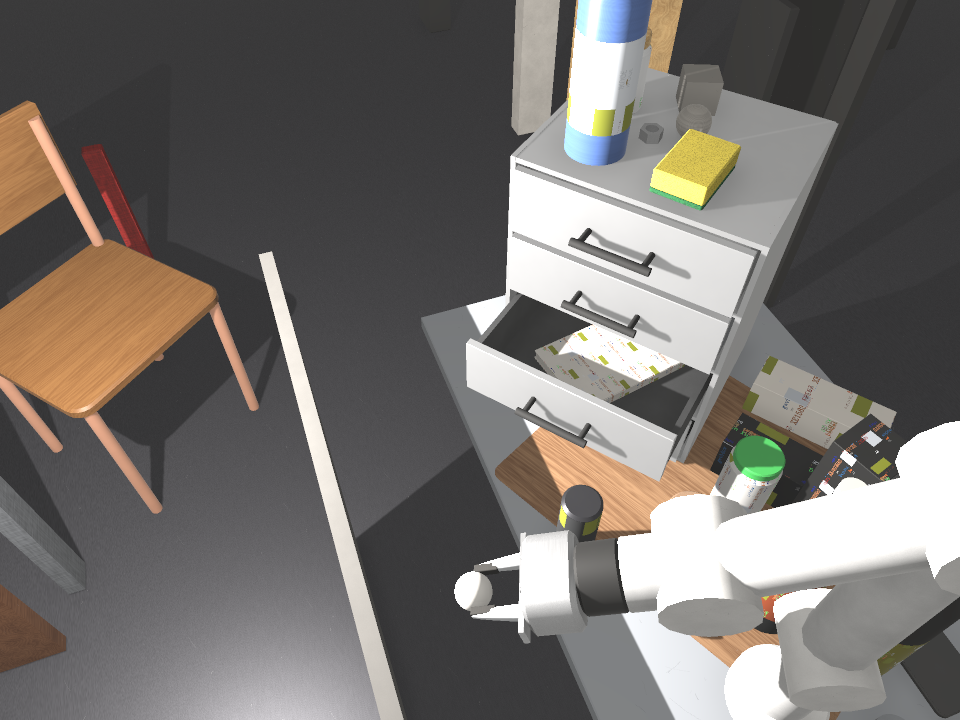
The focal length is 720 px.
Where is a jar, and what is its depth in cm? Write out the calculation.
Position in the image: (751, 473)
Endpoints: (727, 460), (774, 485)
Size in pixels = √((774 - 727)² + (485 - 460)²) = 53 px
Physical size ≈ 6.6 cm
Depth = focal length · physical size / size in pixels = 720 · 6.6 / 53 = 89.7 cm
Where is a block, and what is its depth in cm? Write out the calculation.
Position in the image: (699, 86)
Endpoints: (678, 85), (721, 91)
Size in pixels = √((721 - 678)² + (91 - 85)²) = 43 px
Physical size ≈ 5.3 cm
Depth = focal length · physical size / size in pixels = 720 · 5.3 / 43 = 88.7 cm
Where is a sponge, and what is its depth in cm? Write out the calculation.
Position in the image: (694, 169)
Endpoints: (664, 157), (724, 179)
Size in pixels = √((724 - 664)² + (179 - 157)²) = 64 px
Physical size ≈ 7.2 cm
Depth = focal length · physical size / size in pixels = 720 · 7.2 / 64 = 81.0 cm
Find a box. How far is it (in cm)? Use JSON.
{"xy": [809, 403], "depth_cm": 109.1}
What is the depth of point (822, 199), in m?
2.73
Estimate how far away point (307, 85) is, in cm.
326.0
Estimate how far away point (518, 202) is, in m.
0.91
